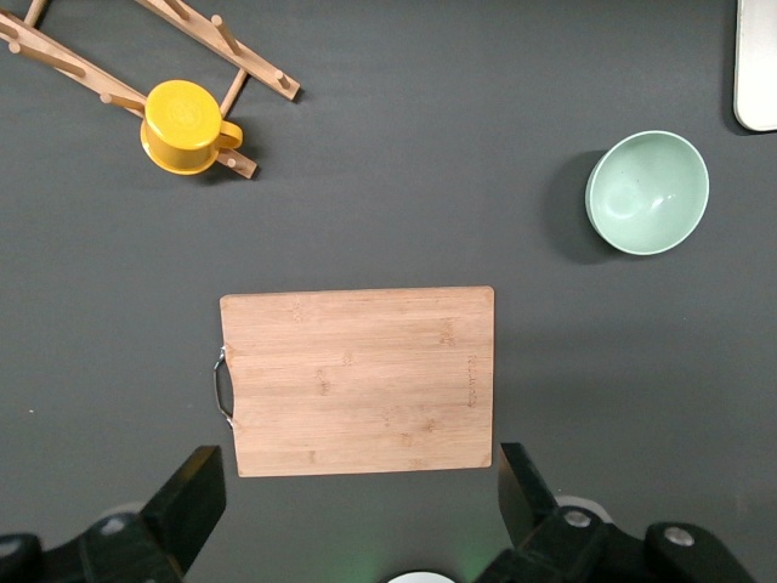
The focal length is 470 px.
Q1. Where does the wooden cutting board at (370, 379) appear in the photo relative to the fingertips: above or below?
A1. above

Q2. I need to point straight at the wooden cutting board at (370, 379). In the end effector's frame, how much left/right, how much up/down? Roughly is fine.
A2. left: 17 mm / down: 78 mm

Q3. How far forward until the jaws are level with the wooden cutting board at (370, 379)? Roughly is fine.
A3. about 418 mm

